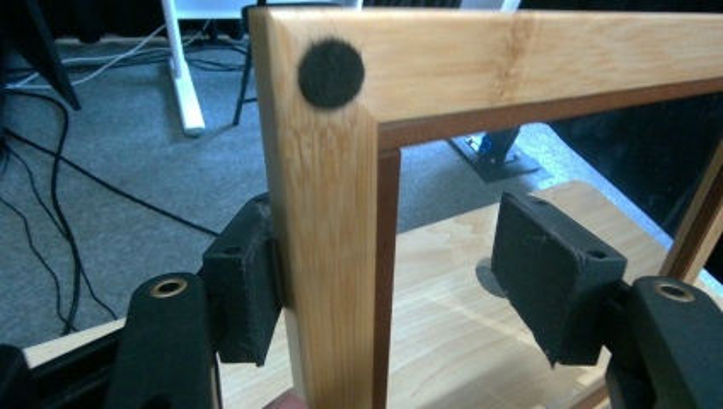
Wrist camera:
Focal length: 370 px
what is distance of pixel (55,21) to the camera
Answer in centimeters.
about 146.9 cm
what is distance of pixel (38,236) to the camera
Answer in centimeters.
about 96.0 cm
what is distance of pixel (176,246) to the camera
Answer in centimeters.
about 101.4 cm
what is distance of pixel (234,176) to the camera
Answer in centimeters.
about 121.4 cm
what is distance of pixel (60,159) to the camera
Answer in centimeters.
about 113.3 cm
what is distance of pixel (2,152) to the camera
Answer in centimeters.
about 109.0 cm
